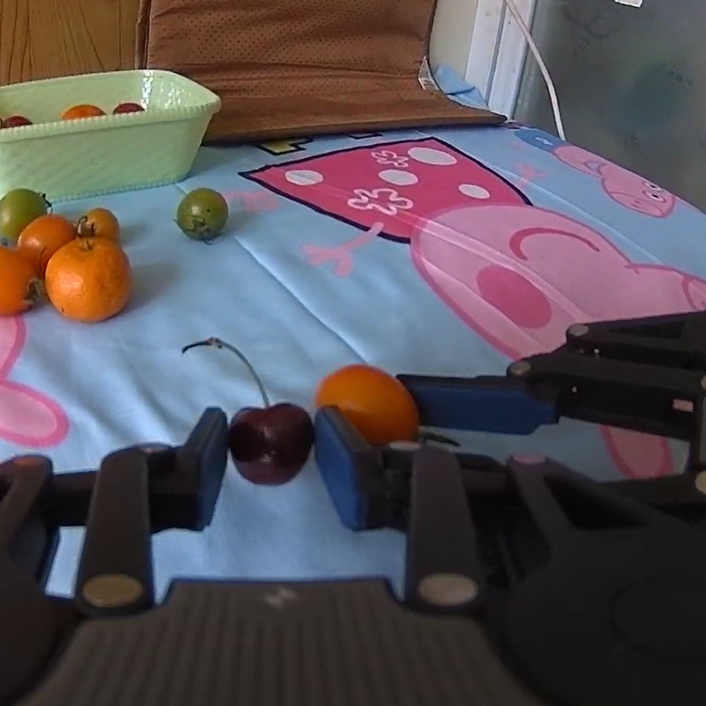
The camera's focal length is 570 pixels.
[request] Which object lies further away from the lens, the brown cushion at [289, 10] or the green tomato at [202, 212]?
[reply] the brown cushion
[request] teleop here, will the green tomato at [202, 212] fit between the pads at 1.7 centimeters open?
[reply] no
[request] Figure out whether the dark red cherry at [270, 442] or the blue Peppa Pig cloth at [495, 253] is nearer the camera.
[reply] the dark red cherry
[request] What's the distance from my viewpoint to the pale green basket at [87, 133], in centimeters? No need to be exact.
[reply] roughly 31 centimeters
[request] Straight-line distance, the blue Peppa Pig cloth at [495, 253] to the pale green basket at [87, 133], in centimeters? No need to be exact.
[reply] roughly 25 centimeters
